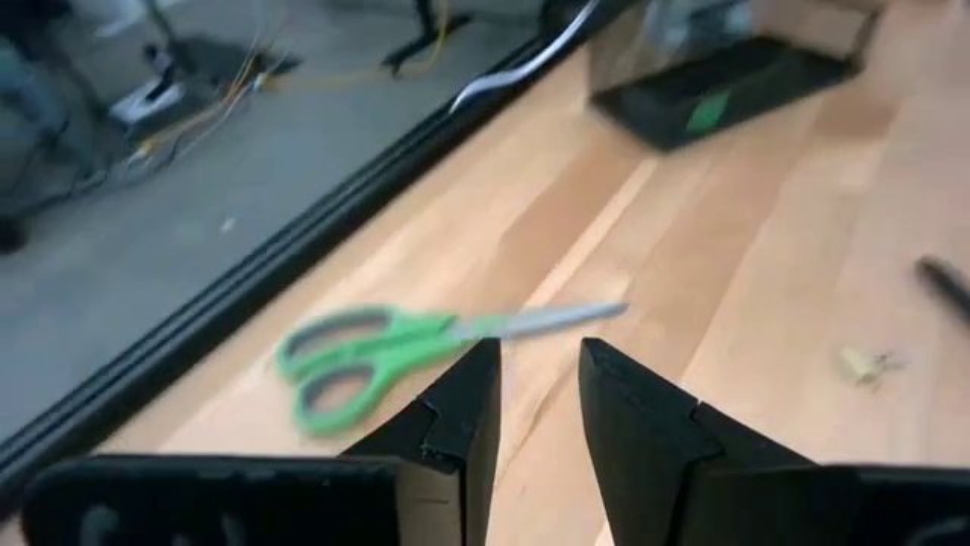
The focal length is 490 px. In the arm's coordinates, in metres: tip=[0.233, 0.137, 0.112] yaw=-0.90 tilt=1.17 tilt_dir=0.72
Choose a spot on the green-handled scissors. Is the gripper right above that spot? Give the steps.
Green-handled scissors: pixel (409, 340)
Spot straight below the gripper: below the image
Error right in the image ≈ -0.069 m
Error up in the image ≈ 0.110 m
Image right, in the arm's axes = (cos(yaw), sin(yaw)) = (cos(-0.90), sin(-0.90)) = (0.622, -0.783)
Image up, in the arm's axes = (-sin(yaw), cos(yaw)) = (0.783, 0.622)
Move = error right × image right + error up × image up = -0.069 × (0.622, -0.783) + 0.110 × (0.783, 0.622) = (0.043, 0.122) m
Goal = tip + move = (0.233, 0.137) + (0.043, 0.122) = (0.276, 0.259) m
Distance to move = √(0.043² + 0.122²) = 0.129 m
Lined up (within 0.02 m)? 0.129 ≥ 0.02, so no
